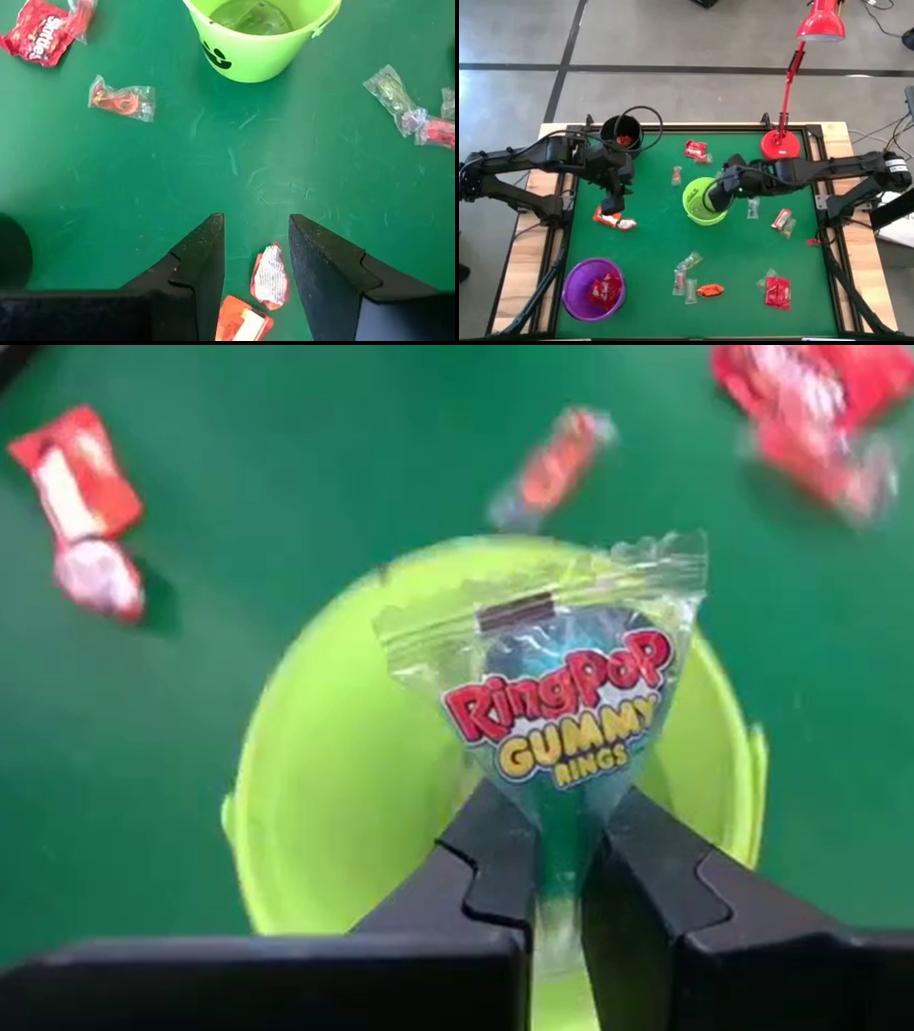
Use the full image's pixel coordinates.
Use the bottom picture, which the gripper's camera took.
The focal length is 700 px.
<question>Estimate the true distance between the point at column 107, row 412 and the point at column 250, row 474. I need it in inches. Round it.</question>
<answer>5</answer>
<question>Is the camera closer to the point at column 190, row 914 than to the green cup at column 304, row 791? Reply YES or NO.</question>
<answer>NO</answer>
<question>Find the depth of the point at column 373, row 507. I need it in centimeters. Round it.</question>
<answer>37</answer>
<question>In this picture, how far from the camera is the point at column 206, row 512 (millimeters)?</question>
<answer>399</answer>
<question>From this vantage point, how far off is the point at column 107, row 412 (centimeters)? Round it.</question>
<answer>44</answer>
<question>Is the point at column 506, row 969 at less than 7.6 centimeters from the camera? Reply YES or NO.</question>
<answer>YES</answer>
